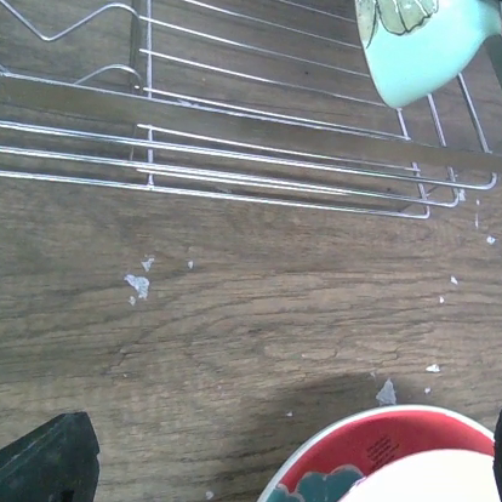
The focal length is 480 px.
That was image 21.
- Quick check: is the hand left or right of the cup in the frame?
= left
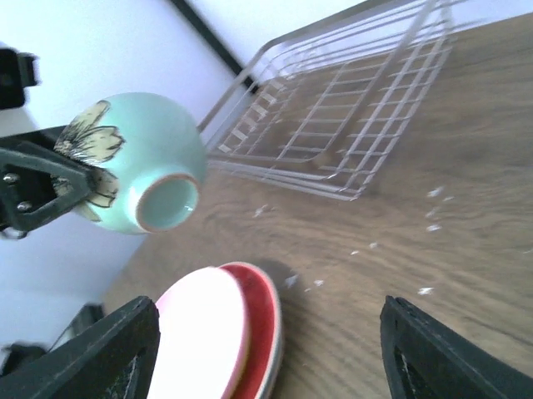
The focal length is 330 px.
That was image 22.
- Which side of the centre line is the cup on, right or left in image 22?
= left
